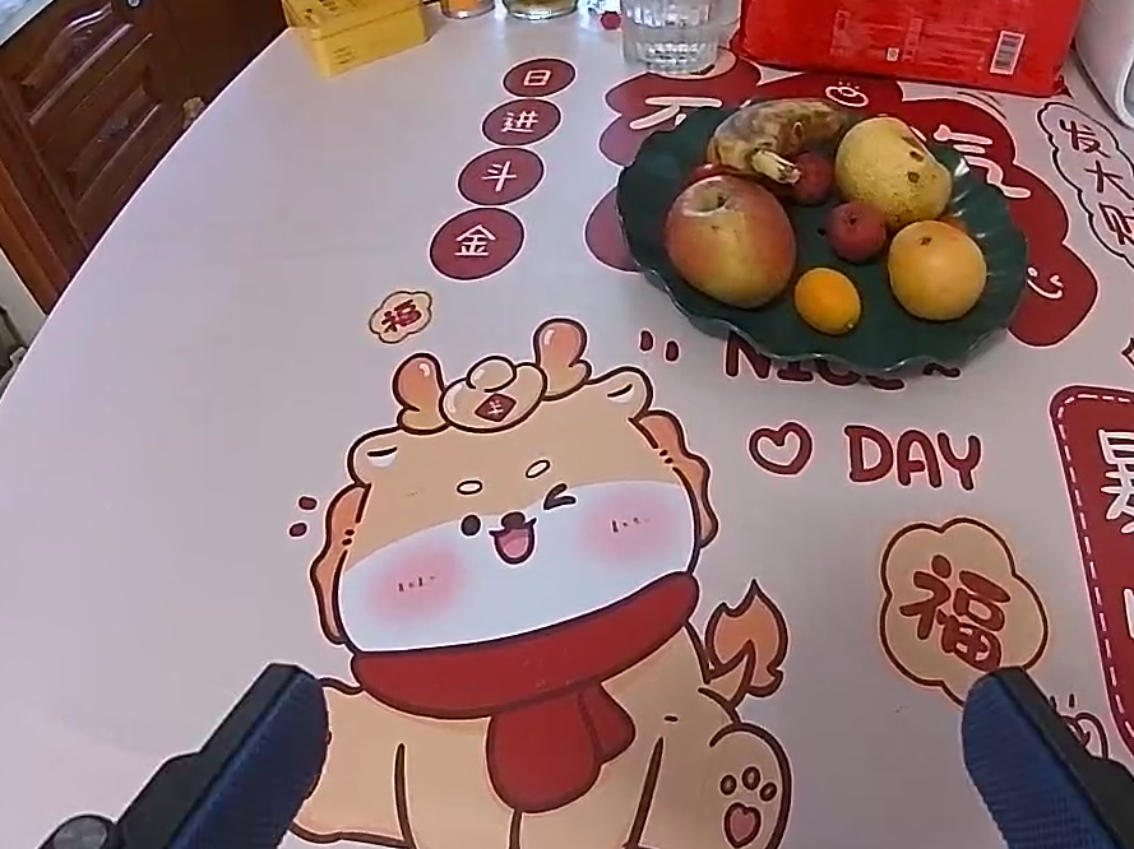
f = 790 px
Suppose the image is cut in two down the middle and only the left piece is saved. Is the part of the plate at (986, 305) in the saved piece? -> No.
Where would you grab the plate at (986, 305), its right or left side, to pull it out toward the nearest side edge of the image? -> Right.
